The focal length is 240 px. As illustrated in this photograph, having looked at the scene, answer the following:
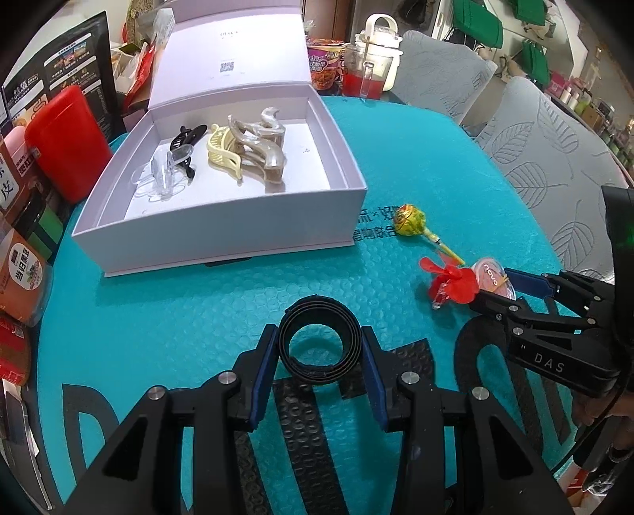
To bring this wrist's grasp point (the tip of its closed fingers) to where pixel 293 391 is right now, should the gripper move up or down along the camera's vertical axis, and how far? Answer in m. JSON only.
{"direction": "down", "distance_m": 0.039}

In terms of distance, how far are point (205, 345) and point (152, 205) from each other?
15.5 centimetres

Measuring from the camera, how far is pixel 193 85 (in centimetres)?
21.9

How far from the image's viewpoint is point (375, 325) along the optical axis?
159 millimetres

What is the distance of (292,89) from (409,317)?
293 millimetres

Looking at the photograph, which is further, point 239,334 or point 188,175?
point 188,175

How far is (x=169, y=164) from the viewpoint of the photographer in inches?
7.94

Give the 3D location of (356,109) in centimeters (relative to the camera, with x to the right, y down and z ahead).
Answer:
(6.3, -24.6, 31.6)

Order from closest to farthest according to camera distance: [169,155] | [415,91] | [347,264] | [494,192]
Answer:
1. [347,264]
2. [169,155]
3. [494,192]
4. [415,91]

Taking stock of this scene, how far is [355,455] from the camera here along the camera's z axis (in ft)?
0.37

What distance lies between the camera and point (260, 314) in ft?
0.52

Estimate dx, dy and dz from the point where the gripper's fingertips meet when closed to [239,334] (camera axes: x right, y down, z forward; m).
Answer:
(-0.049, 0.008, 0.018)

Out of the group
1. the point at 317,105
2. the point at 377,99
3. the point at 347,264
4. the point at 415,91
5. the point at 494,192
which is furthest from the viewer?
the point at 415,91

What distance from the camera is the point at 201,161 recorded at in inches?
9.13

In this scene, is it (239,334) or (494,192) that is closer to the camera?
(239,334)

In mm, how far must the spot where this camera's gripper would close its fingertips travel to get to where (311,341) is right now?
23

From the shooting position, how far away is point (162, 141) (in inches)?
10.10

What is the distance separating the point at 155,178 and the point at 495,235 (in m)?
0.37

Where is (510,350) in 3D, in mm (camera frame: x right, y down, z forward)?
(110, 46, 99)

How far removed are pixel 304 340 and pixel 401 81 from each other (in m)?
0.90

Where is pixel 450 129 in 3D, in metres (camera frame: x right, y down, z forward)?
(0.232, -0.238, 0.320)

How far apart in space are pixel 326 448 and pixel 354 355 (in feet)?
0.23

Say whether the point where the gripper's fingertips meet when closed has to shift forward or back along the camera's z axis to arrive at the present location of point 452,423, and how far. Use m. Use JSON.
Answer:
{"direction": "back", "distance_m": 0.070}

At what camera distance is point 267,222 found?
0.499 feet

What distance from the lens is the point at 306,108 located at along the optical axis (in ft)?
0.90

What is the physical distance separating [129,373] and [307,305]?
0.460 feet
